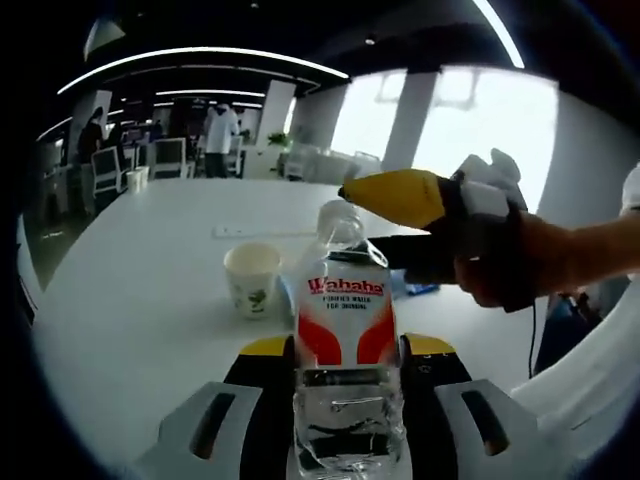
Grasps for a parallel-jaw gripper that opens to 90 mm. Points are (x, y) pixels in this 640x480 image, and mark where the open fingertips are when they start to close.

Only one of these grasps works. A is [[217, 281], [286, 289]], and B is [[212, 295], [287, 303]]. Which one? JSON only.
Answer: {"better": "A", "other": "slips"}

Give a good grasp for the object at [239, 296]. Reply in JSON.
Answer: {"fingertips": [[219, 275], [286, 276]]}

